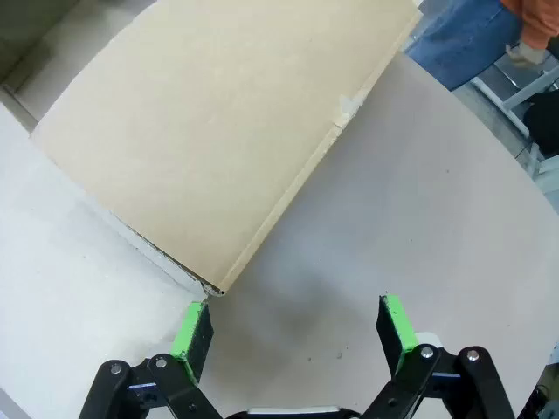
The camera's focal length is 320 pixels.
Depth check: is the spot at (79, 339) in front of the spot at (300, 211) from the camera's point of view?
A: No B: Yes
-> B
Which one is less deep in the scene, the spot at (523, 148) or the spot at (158, 399)?
A: the spot at (523, 148) B: the spot at (158, 399)
-> B
Estimate the camera's range to the spot at (244, 204).
A: 15 centimeters B: 28 centimeters
-> A
how far away is the spot at (175, 110) from the camera in this shot
A: 14 centimeters B: 9 centimeters
-> A
